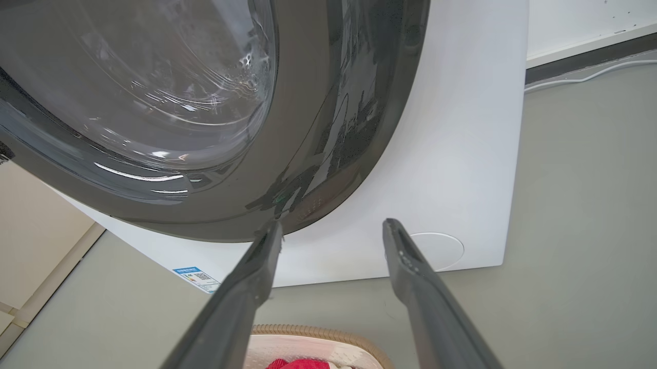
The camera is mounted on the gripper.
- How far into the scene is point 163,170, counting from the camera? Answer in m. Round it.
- About 0.29 metres.
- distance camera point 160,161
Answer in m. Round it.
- About 0.29 metres.
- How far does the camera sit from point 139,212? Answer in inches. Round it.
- About 12 inches.
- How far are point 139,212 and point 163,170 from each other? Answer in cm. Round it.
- About 7 centimetres.
